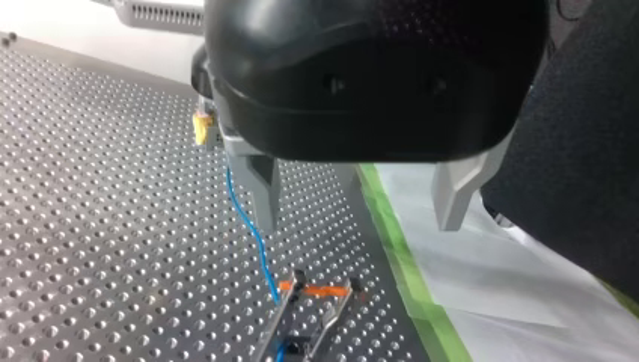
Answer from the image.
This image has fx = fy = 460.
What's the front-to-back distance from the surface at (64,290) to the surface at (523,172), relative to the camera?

~474 millimeters

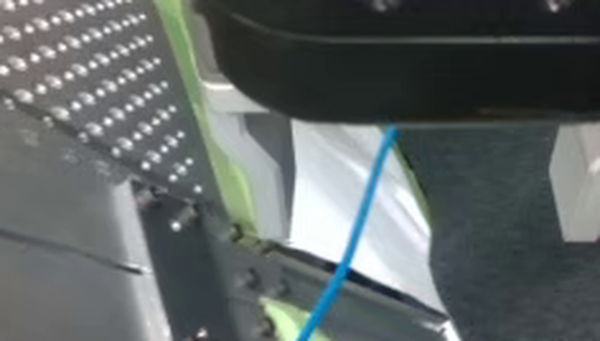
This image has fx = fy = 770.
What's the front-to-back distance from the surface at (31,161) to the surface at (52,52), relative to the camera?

~64 millimeters

